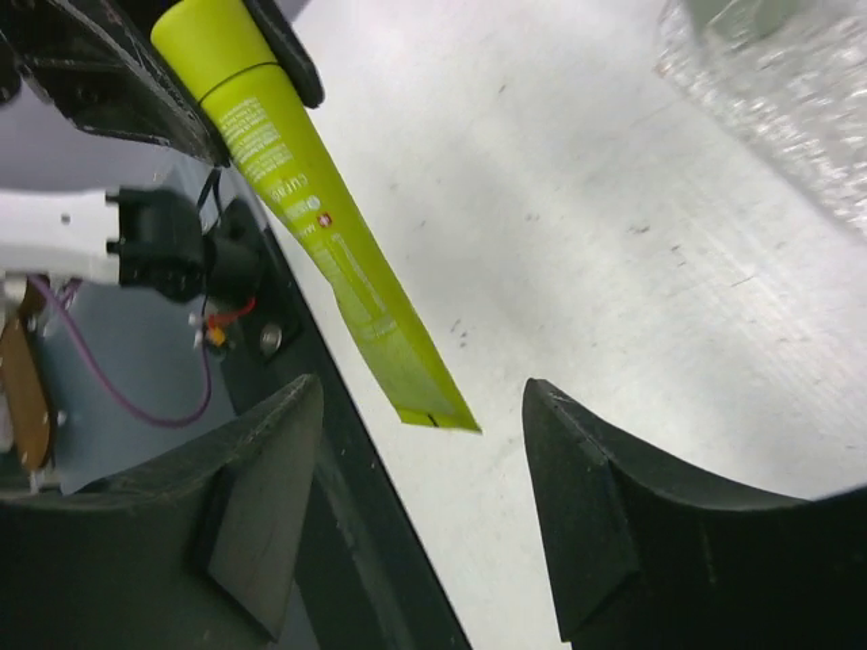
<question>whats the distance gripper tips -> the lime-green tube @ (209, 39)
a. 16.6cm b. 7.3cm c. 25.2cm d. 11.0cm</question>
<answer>d</answer>
